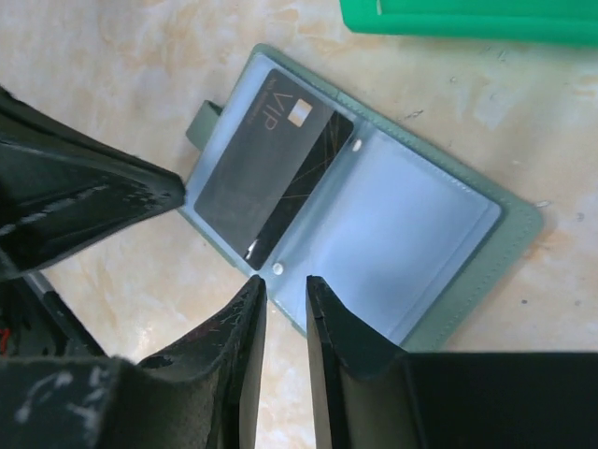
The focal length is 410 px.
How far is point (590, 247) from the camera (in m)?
0.139
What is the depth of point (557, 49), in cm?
14.4
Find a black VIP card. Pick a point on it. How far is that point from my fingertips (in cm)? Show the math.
Where the fingertips would meet: at (287, 283), depth ~ 14.9 cm
Black VIP card: at (291, 136), depth ~ 19.0 cm
Forward = object depth - fingertip depth = 19.0 - 14.9 = 4.1 cm
Right of the fingertips ~ 0.1 cm
Down from the fingertips ~ -6.3 cm
Distance = sqrt(forward**2 + right**2 + down**2) = sqrt(4.1**2 + 0.1**2 + (-6.3)**2) = 7.5 cm
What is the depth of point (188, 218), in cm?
22.9
